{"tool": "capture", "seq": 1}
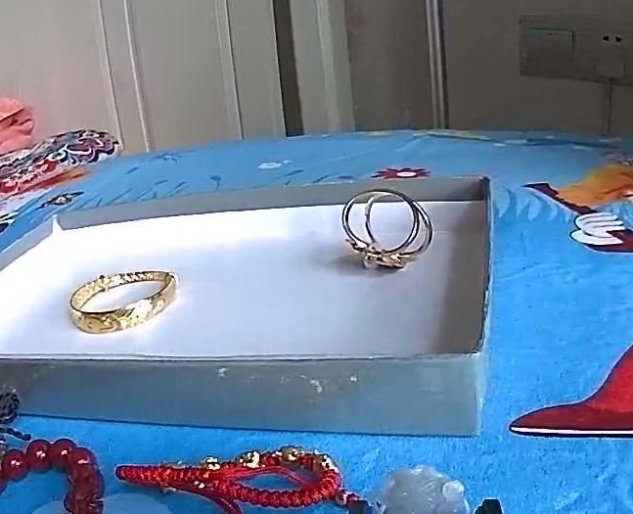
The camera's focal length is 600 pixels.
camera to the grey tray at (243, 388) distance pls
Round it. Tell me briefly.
20 centimeters or so.

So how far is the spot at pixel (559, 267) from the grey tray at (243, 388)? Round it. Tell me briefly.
About 17 centimeters, straight-line.

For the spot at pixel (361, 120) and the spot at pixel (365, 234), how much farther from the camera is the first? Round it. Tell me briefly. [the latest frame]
Roughly 64 centimeters.

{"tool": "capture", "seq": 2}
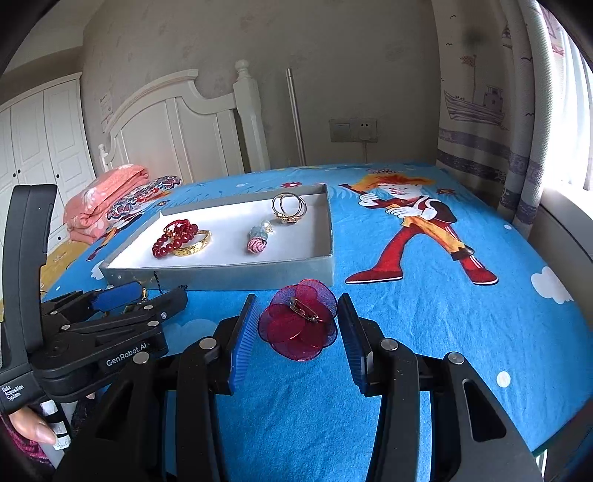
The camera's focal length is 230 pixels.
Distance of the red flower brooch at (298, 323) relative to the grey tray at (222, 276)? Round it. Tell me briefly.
They're about 11 centimeters apart.

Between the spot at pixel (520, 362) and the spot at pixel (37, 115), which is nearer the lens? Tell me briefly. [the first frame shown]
The spot at pixel (520, 362).

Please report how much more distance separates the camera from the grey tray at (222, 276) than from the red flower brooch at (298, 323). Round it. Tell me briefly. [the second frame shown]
Close to 8 centimeters.

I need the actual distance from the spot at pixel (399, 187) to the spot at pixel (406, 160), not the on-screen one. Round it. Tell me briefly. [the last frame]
approx 48 centimeters

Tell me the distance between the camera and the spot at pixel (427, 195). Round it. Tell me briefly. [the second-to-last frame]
The spot at pixel (427, 195) sits about 33 centimeters away.

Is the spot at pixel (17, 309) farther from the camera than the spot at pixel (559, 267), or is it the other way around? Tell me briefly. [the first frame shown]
The spot at pixel (17, 309) is farther.

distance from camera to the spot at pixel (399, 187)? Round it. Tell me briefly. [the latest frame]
The spot at pixel (399, 187) sits about 36 centimeters away.

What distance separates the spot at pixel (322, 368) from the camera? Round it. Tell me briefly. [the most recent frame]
That's 13 centimeters.

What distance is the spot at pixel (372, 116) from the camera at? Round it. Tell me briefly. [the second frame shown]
It's roughly 69 centimeters from the lens.

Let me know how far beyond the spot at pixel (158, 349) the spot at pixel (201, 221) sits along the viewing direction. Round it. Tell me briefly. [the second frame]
Roughly 23 centimeters farther from the camera.

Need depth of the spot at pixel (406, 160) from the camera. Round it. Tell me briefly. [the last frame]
About 73 centimeters from the camera.

